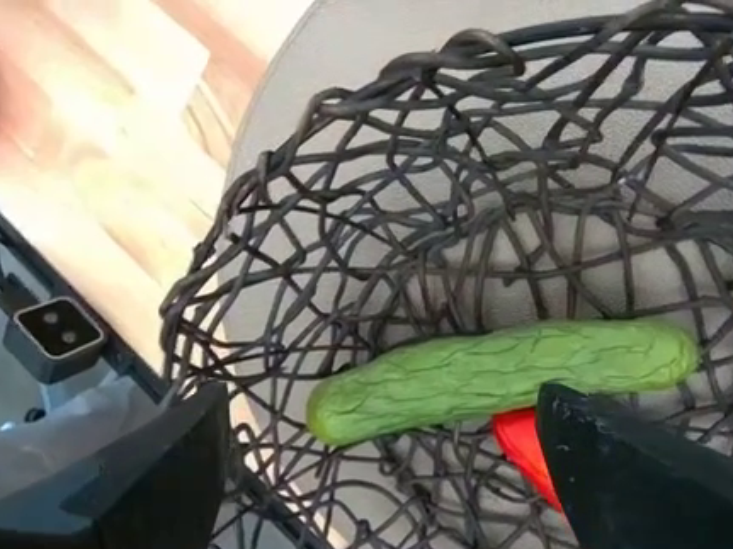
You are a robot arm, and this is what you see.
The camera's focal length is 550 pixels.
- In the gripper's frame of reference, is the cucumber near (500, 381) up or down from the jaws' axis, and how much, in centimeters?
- 5.1 cm down
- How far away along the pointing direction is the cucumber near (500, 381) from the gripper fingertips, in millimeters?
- Around 106 mm
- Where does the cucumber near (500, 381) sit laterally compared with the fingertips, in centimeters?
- 5.6 cm right
